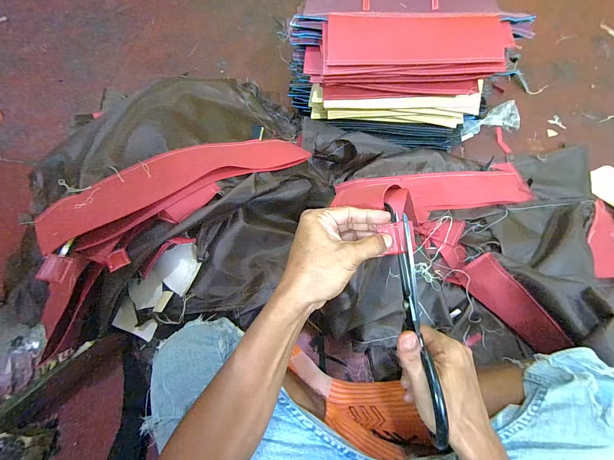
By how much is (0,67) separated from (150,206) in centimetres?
93.5

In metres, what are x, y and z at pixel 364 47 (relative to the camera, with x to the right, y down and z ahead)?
(0.105, -0.332, 0.540)

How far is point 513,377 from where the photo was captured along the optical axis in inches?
16.01

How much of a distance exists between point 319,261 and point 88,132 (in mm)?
465

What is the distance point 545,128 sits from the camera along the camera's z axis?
2.482ft

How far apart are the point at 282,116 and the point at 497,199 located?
0.535 meters

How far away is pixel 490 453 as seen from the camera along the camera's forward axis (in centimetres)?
26.5

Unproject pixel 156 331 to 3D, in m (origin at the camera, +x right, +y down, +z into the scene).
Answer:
(-0.259, 0.174, 0.511)

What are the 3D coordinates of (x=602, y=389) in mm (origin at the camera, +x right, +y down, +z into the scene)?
(340, 184, 343)

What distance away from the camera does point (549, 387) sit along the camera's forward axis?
36.2 centimetres

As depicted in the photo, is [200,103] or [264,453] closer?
[264,453]

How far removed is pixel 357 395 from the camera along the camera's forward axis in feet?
1.552

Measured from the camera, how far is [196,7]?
988 mm

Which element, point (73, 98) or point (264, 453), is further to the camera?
point (73, 98)

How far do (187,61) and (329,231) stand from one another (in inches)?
33.35

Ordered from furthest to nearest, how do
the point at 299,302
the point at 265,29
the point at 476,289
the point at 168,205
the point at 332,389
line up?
the point at 265,29 > the point at 476,289 > the point at 332,389 > the point at 168,205 > the point at 299,302

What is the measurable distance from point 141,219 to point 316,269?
272mm

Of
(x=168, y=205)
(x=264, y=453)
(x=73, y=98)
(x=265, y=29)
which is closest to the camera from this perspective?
(x=264, y=453)

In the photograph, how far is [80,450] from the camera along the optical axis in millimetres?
508

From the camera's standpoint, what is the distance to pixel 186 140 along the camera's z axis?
48.1 centimetres

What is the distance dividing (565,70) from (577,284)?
2.292 ft

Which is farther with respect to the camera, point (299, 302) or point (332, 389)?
point (332, 389)

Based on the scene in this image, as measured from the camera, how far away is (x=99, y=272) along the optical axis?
0.408 metres
